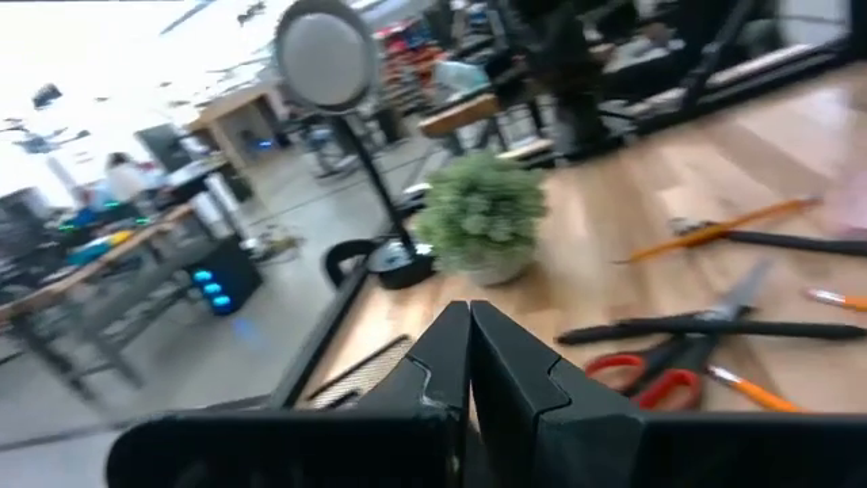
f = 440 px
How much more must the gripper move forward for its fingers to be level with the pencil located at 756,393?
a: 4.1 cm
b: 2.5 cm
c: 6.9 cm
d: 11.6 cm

d

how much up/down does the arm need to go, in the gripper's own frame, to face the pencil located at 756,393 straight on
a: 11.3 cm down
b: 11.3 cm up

a

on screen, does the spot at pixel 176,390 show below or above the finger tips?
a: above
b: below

b

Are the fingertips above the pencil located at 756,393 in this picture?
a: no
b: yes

b

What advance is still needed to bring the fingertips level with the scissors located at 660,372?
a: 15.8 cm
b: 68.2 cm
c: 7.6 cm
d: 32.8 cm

a

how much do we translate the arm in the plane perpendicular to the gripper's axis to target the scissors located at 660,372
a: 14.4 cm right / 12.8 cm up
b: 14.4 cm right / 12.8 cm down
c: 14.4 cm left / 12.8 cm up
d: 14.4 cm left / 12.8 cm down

b

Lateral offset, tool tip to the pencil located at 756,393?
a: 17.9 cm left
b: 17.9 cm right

b

